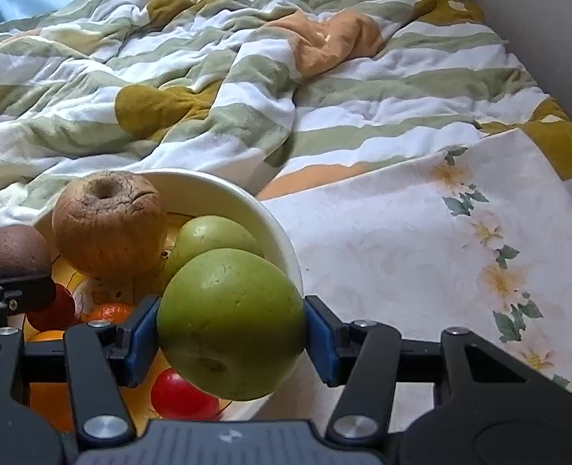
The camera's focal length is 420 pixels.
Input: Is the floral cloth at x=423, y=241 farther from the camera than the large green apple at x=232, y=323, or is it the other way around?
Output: floral cloth
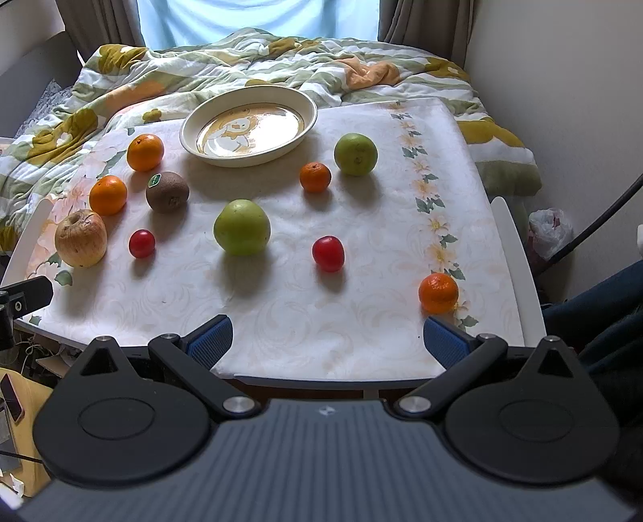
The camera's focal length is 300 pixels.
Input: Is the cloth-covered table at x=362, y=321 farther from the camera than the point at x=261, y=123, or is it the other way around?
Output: point at x=261, y=123
